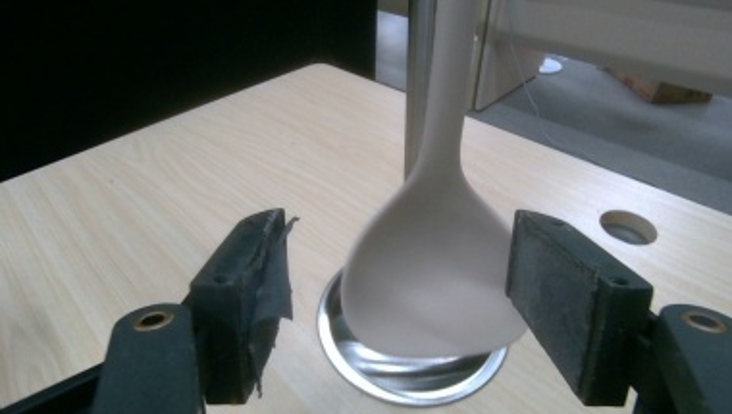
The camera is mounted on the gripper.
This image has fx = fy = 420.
Which of these is closer to the viewer: point (197,70) or point (455,309)?
Answer: Point (455,309).
Say which is nearer to the lens: point (617,384) or the blurred spoon bowl seen at (428,276).
Answer: Point (617,384).
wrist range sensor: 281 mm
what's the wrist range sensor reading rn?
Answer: It's reading 281 mm.
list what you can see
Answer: A beige ladle-like utensil, a shiny metal dish or stand base, a metal pole, a wood-look table with a round hole, and two dark gripper fingers.
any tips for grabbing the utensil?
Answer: Close gently on its narrow handle rather than the wide rounded end, and lift it slowly clear of whatever is holding it up.
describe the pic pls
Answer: A gripper's two dark fingers are open on either side of a beige ladle-like utensil that's upright over a shiny round metal piece on a light wood-look table, with a grey floor behind.
